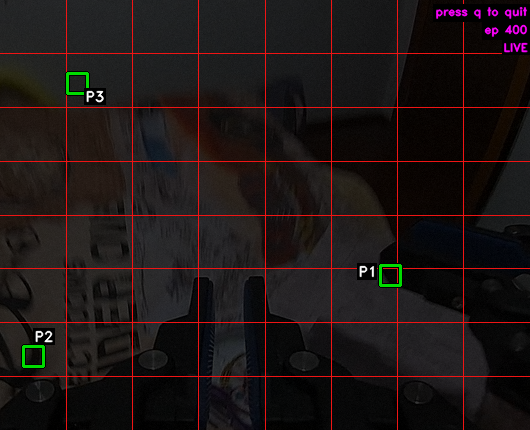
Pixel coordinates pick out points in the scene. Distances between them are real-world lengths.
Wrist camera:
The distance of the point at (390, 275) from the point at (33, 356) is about 28.6 centimeters.
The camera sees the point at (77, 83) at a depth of 118.8 centimeters.
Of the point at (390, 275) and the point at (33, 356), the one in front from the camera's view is the point at (390, 275).
